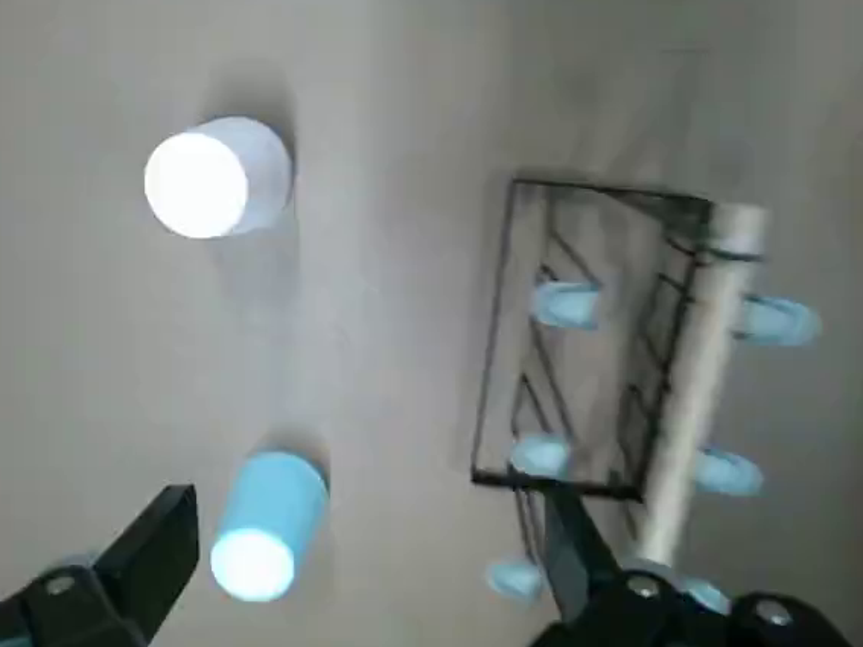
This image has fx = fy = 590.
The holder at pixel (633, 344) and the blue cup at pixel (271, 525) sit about 11.1 inches from each other.
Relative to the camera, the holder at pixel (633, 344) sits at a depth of 16.9 inches.
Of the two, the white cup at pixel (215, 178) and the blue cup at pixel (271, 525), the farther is the blue cup.
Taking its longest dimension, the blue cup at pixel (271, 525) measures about 4.2 inches.
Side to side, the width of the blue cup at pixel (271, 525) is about 2.5 inches.
